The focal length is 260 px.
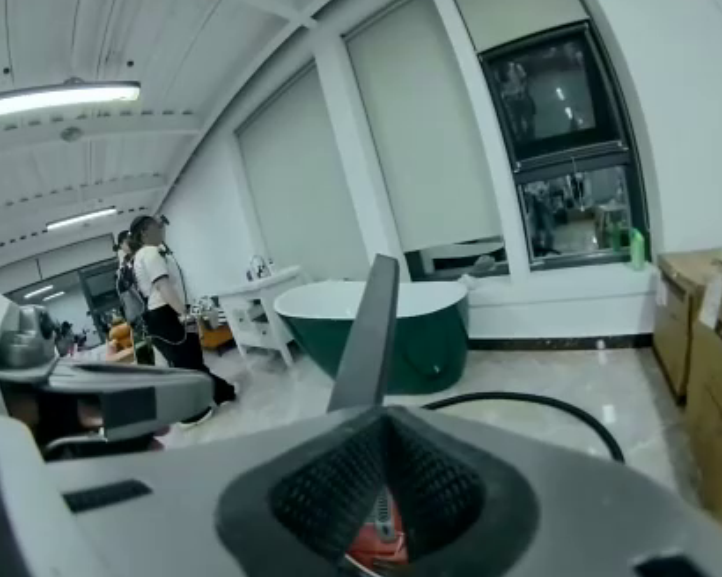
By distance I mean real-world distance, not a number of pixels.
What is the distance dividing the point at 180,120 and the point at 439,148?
2.881m

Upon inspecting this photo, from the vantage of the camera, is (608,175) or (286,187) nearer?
(608,175)

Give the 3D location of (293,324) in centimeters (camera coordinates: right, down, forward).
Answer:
(-40.7, 21.8, 158.0)

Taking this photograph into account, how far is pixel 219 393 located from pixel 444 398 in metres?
1.653

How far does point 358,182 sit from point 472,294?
1132 mm

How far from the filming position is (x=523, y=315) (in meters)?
1.409

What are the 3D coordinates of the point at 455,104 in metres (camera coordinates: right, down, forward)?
(0.578, -1.169, 1.389)

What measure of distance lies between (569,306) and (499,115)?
1.233m

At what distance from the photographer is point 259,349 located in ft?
9.623

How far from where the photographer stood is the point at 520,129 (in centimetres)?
129.3

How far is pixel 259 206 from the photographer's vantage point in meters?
2.847

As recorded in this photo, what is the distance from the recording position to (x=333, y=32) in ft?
5.210

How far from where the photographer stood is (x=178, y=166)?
330.6 centimetres

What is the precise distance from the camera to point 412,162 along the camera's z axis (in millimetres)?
1705

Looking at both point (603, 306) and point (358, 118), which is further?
point (358, 118)

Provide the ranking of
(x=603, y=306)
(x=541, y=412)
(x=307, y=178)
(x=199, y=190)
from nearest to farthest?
(x=541, y=412)
(x=603, y=306)
(x=307, y=178)
(x=199, y=190)

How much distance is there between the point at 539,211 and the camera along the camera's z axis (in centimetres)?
139.9
